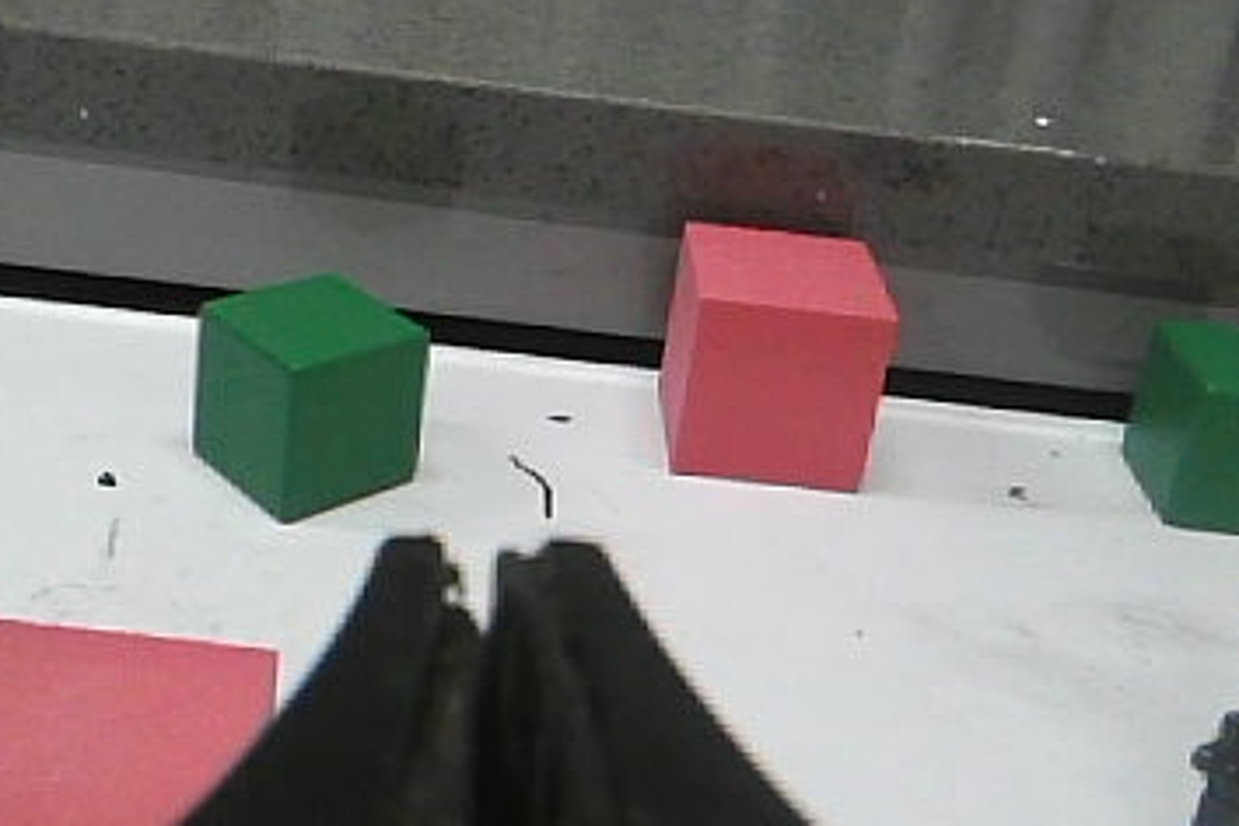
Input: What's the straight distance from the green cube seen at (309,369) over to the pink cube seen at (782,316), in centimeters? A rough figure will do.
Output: I'd say 14 cm.
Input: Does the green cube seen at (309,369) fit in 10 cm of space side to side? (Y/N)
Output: Y
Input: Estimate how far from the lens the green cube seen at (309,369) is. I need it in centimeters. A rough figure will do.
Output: 46 cm.
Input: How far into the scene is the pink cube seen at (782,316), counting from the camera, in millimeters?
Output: Maybe 504 mm.
